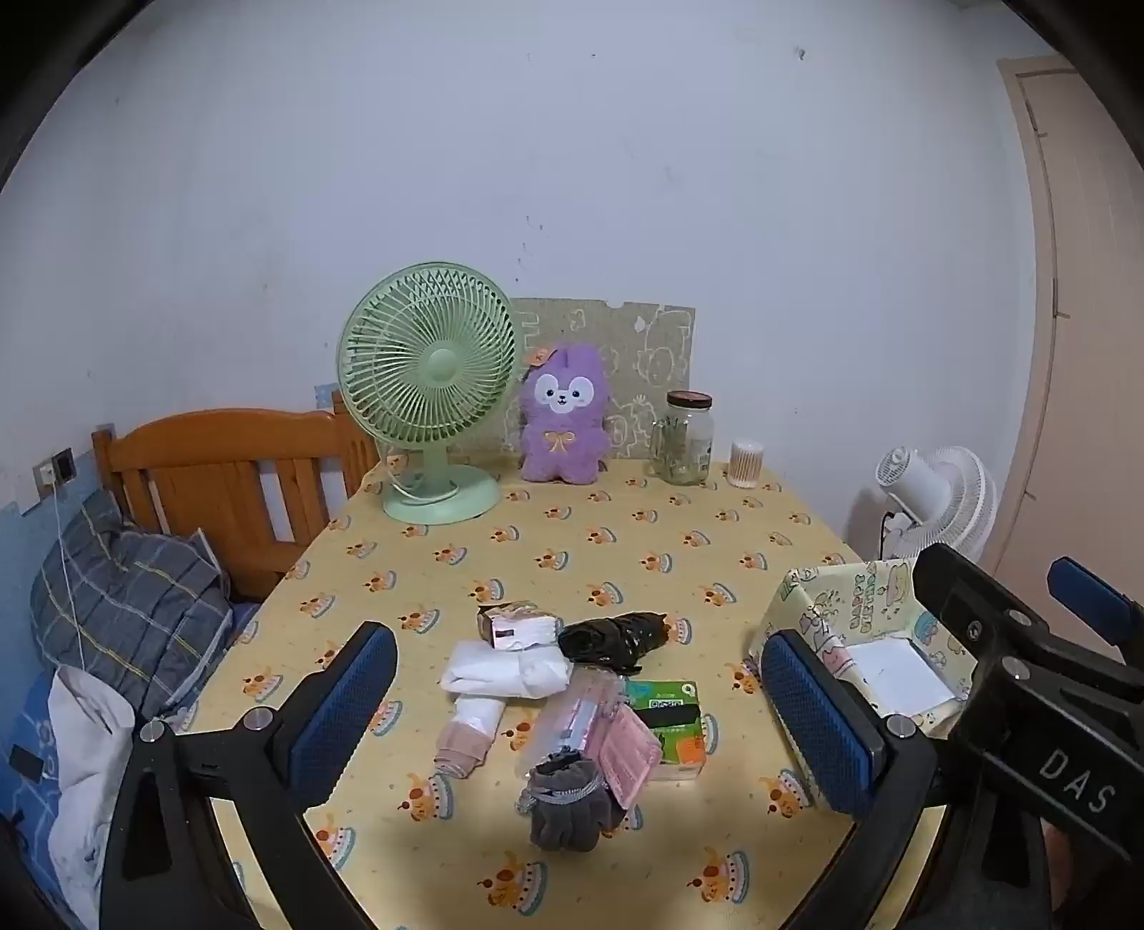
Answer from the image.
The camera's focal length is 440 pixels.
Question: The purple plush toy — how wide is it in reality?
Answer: 120mm

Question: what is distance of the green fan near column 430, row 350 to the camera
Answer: 423mm

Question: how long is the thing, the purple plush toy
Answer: 220mm

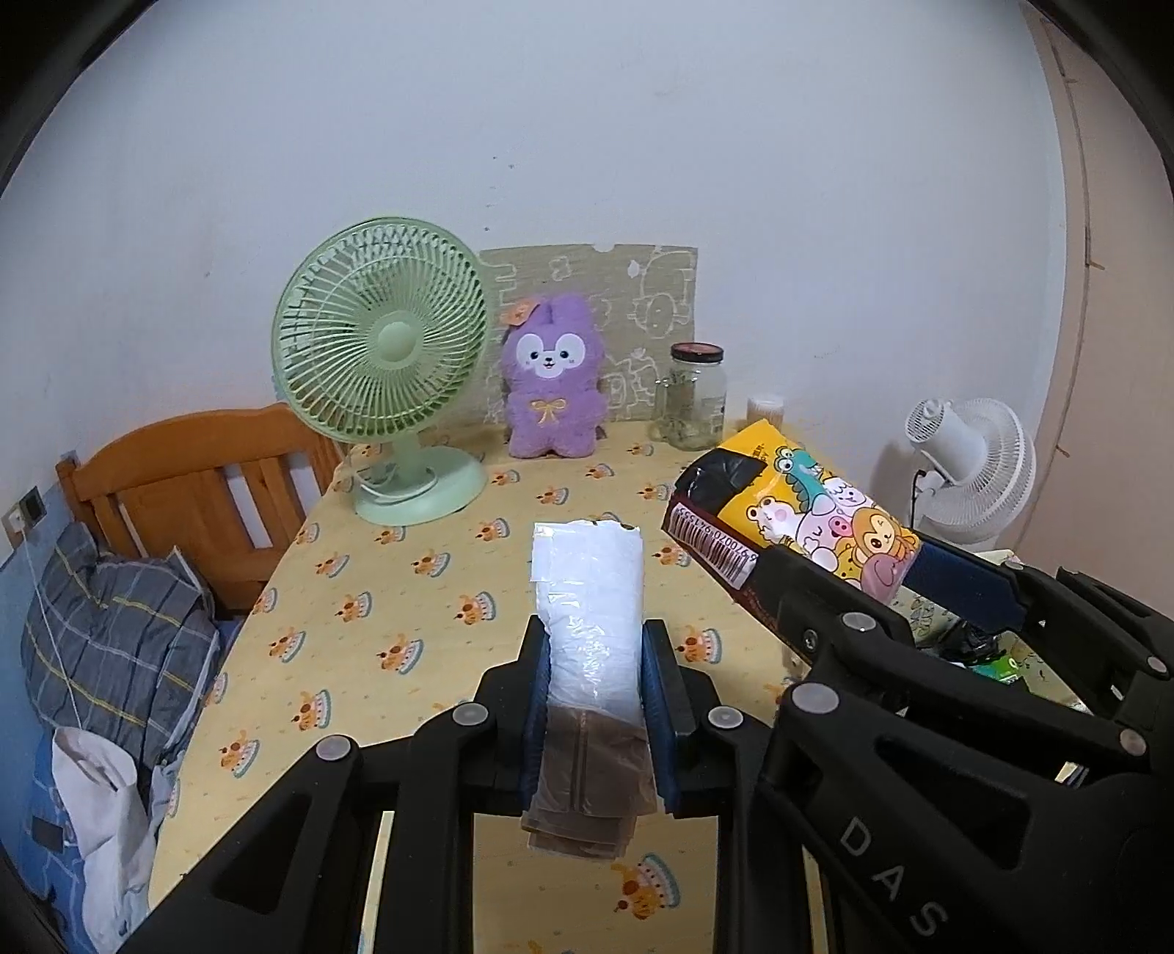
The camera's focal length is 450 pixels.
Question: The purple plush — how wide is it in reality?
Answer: 124mm

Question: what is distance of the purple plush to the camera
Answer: 558mm

